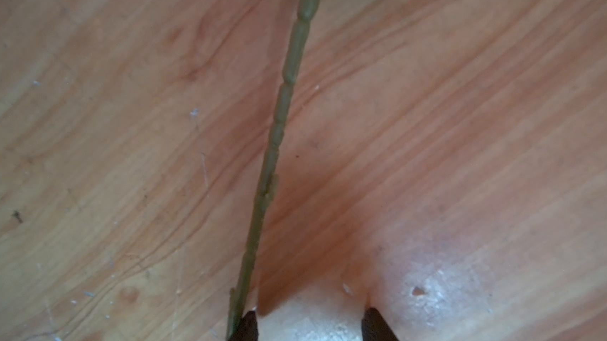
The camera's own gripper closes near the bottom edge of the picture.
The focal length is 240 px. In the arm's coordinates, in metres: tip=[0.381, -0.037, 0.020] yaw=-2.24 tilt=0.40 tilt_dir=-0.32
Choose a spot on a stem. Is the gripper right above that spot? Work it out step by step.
Stem: at (288, 84)
Spot straight below the gripper: (310, 312)
Error right in the image ≈ -0.008 m
Error up in the image ≈ 0.086 m
Image right, in the arm's axes = (cos(yaw), sin(yaw)) = (cos(-2.24), sin(-2.24)) = (-0.620, -0.784)
Image up, in the arm's axes = (-sin(yaw), cos(yaw)) = (0.784, -0.620)
Move = error right × image right + error up × image up = -0.008 × (-0.620, -0.784) + 0.086 × (0.784, -0.620) = (0.072, -0.047) m
New position = tip + move = (0.381, -0.037) + (0.072, -0.047) = (0.453, -0.084) m
Length of the move = √(0.072² + (-0.047)²) = 0.086 m
Lined up (within 0.02 m)? 0.086 ≥ 0.02, so no
